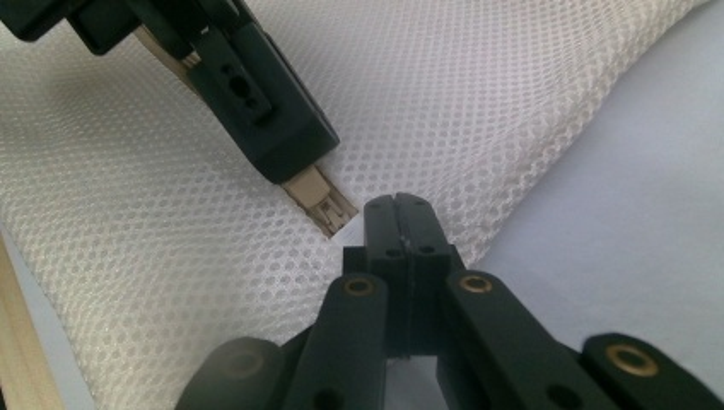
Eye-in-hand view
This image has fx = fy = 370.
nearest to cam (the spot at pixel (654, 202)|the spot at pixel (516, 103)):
spot at pixel (654, 202)
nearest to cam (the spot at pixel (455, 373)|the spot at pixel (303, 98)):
spot at pixel (455, 373)
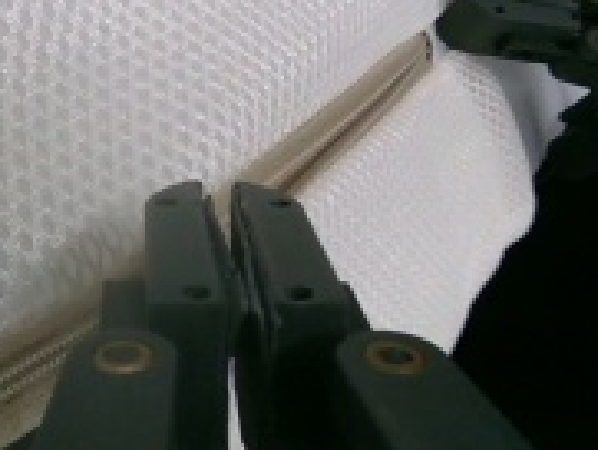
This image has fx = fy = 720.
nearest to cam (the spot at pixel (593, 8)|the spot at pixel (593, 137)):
spot at pixel (593, 8)
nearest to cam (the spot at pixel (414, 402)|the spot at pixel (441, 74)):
spot at pixel (414, 402)
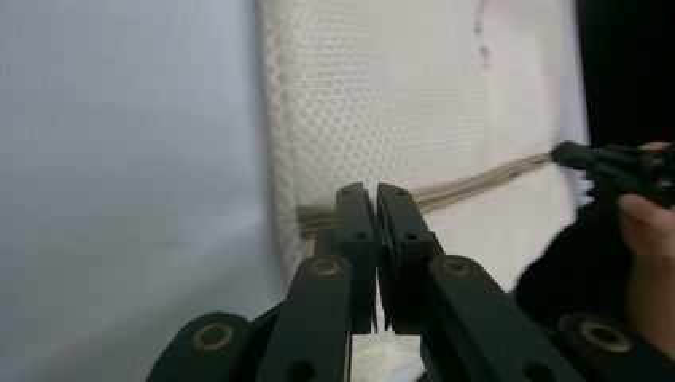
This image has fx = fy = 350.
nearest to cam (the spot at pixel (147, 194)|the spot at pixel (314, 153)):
spot at pixel (147, 194)
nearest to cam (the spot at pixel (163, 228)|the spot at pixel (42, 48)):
spot at pixel (42, 48)
